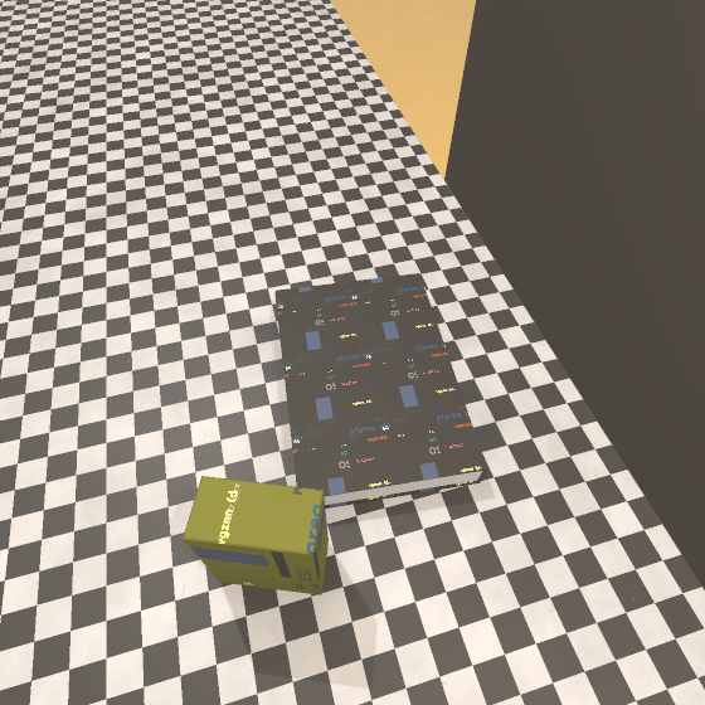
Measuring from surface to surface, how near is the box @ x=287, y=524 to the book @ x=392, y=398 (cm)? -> 1.6
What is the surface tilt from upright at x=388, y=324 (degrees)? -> 90
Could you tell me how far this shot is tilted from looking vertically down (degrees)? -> 36
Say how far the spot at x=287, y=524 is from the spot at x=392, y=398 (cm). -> 13.8
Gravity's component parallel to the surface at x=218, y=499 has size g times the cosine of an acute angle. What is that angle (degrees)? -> 90
